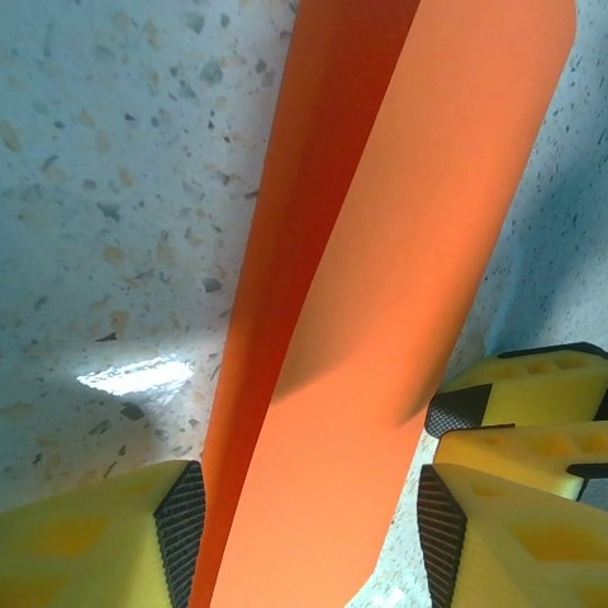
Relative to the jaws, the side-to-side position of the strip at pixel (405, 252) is 22 mm to the right.
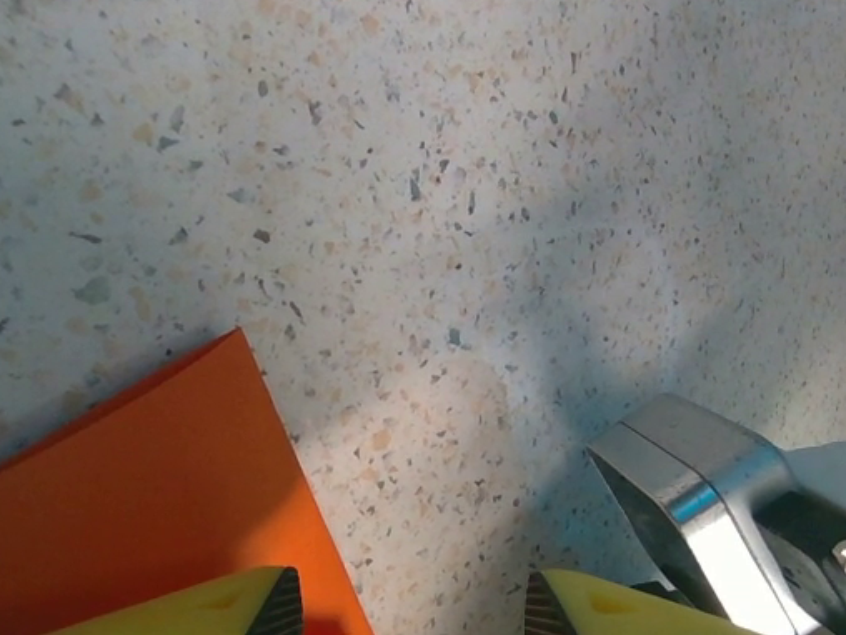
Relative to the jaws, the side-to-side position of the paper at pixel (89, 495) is 44 mm to the left.
